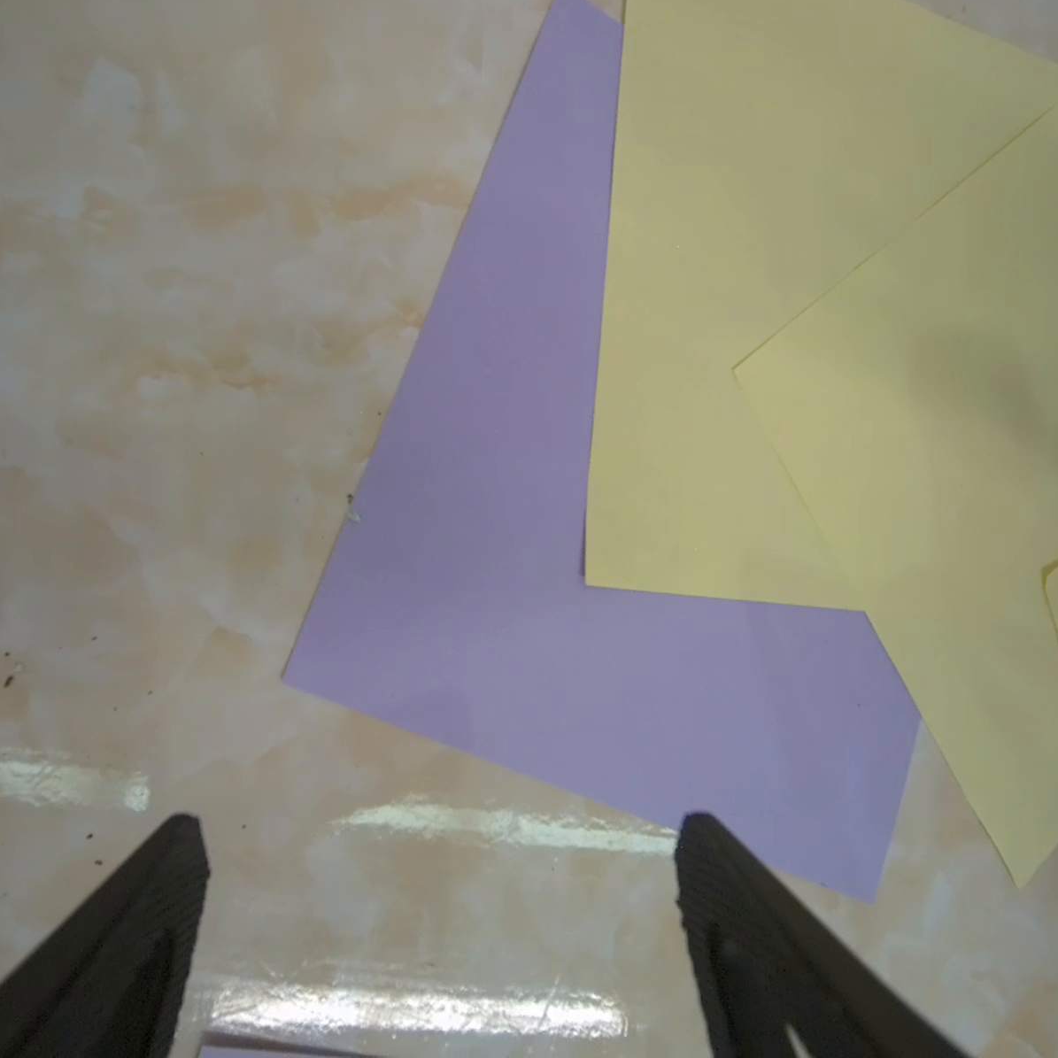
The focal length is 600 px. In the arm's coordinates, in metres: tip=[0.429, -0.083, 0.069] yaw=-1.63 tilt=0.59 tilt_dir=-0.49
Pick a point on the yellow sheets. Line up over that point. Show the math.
Yellow sheets: pixel (799, 272)
Where the gripper would land: (386, 742)
Offset right in the picture ≈ 0.132 m
Offset up in the picture ≈ 0.127 m
Picture right, in the arm's axes = (cos(yaw), sin(yaw)) = (cos(-1.63), sin(-1.63)) = (-0.059, -0.998)
Picture up, in the arm's axes = (-sin(yaw), cos(yaw)) = (0.998, -0.059)
Move = offset right × picture right + offset up × picture up = 0.132 × (-0.059, -0.998) + 0.127 × (0.998, -0.059) = (0.119, -0.139) m
Goal = tip + move = (0.429, -0.083) + (0.119, -0.139) = (0.548, -0.222) m
Length of the move = √(0.119² + (-0.139)²) = 0.183 m
Lined up already (within 0.02 m)? 0.183 ≥ 0.02, so no
